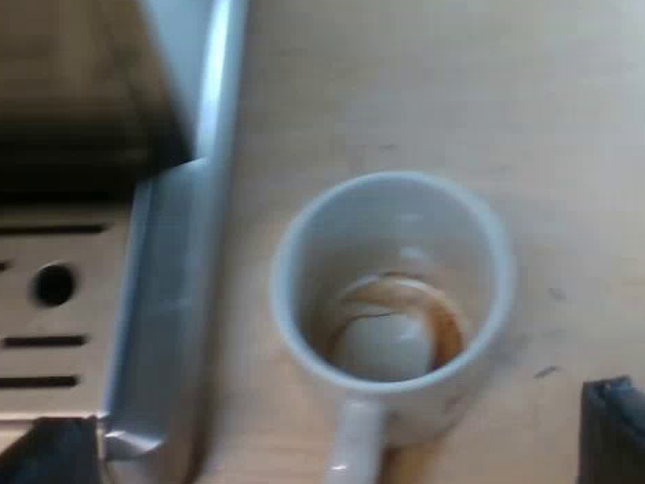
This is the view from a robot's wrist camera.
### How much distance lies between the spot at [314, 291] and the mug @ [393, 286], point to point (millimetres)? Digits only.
61

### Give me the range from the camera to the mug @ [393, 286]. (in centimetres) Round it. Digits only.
39

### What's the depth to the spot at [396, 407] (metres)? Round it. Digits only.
0.29

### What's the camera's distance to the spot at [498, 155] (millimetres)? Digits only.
419

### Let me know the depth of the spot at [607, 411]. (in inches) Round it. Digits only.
4

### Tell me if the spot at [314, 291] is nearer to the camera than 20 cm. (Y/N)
N

